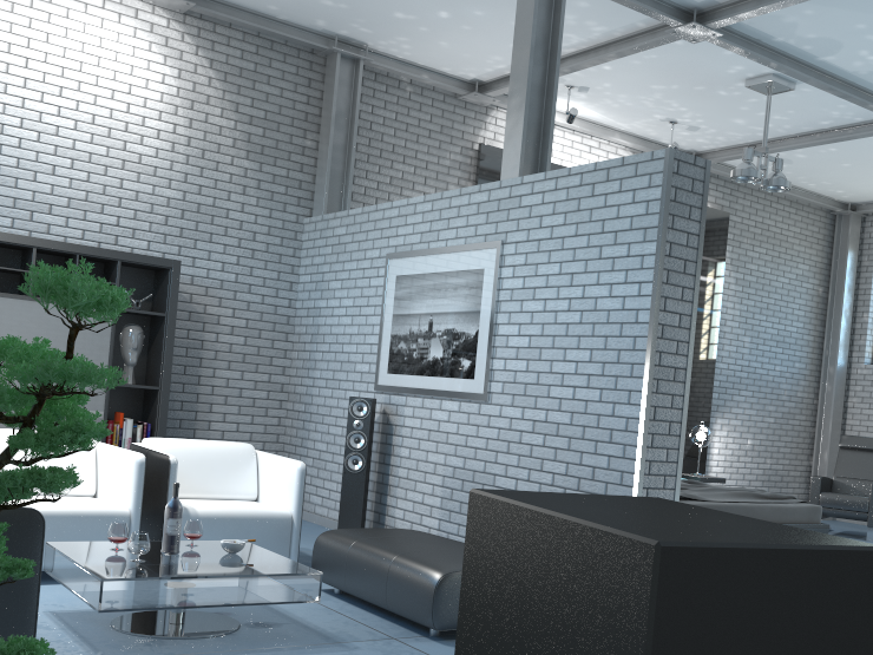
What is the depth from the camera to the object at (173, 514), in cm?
463.1
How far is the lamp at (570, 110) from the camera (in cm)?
949.4
